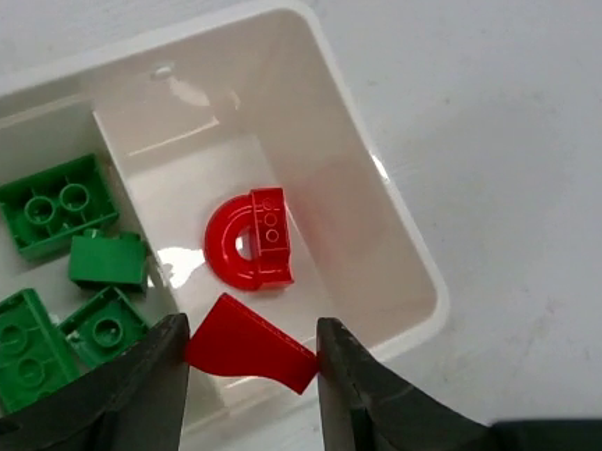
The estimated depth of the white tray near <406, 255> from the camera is 21 cm.
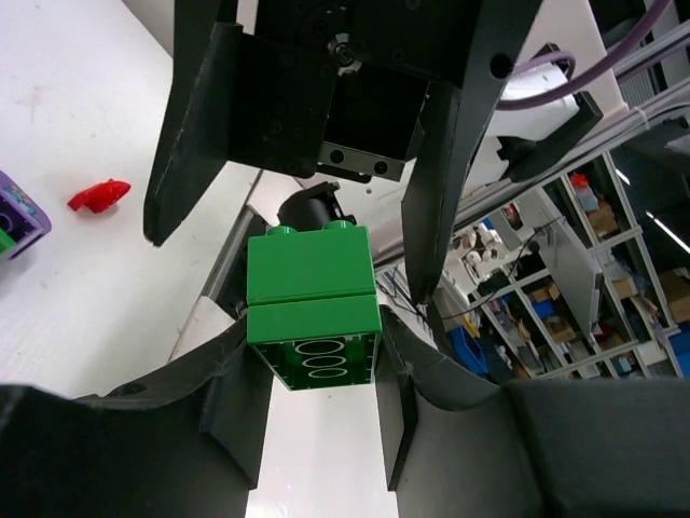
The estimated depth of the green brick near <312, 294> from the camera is 10 cm.
